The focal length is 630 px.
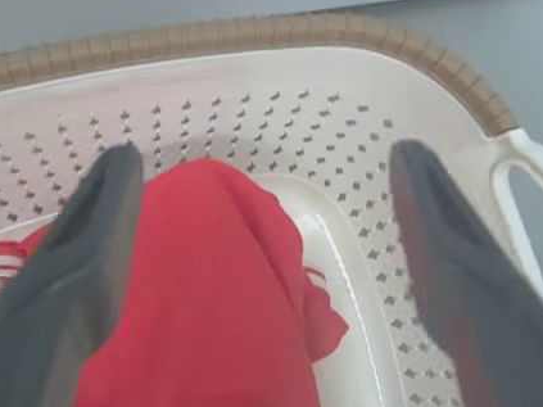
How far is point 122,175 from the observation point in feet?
0.333

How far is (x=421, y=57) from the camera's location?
23.0 cm

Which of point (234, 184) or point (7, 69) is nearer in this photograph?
point (7, 69)

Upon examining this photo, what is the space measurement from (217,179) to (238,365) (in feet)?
0.272

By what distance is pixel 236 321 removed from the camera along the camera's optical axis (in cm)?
28.0

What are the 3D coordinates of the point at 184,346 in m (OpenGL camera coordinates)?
(-0.035, -0.057, -0.265)

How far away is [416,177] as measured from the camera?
9.4 cm

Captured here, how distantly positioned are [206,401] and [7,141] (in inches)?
5.09

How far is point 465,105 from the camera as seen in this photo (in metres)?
0.235

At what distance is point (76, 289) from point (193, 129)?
0.635 ft

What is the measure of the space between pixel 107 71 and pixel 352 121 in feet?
0.367

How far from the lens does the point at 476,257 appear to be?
0.079 meters

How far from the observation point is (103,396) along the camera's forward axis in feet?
0.830

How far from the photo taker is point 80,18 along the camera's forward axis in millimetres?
303

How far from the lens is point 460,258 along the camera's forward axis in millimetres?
79

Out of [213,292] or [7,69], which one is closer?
[7,69]

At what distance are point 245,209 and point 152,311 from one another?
0.068 meters

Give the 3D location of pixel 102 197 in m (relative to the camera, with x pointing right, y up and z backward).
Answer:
(-0.026, 0.001, -0.098)

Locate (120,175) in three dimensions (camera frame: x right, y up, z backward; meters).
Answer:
(-0.024, 0.005, -0.101)

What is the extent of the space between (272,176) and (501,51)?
0.619 feet
